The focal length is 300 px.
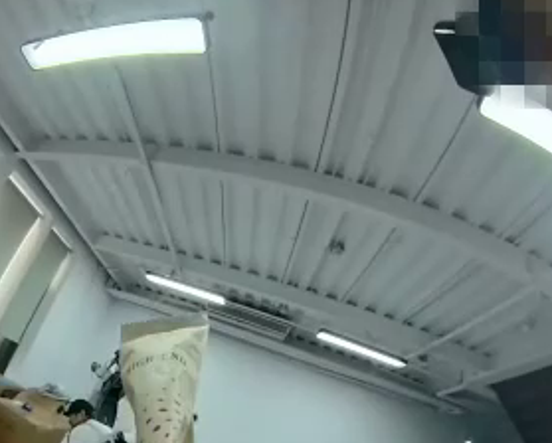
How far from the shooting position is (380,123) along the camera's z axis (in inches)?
79.23

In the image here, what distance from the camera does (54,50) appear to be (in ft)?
4.805

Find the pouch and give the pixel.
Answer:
(161, 408)

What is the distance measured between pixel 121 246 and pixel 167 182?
1.628m

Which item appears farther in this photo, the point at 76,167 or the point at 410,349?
the point at 410,349

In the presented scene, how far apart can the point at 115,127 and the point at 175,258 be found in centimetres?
178.5

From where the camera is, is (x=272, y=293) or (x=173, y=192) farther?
(x=272, y=293)

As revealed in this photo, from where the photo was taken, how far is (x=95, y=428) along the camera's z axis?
1.419 m

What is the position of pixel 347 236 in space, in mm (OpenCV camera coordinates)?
(639, 120, 2884)

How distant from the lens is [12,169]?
2478 millimetres

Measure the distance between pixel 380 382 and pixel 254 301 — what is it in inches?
95.06

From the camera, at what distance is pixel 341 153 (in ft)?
7.408

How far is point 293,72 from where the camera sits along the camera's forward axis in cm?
186.8

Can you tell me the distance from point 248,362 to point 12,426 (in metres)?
3.598

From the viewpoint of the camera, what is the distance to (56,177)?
115.46 inches

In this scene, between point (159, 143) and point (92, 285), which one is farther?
point (92, 285)

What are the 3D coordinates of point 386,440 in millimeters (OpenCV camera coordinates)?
(2055, 3225, 4146)

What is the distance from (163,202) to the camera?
3113 mm
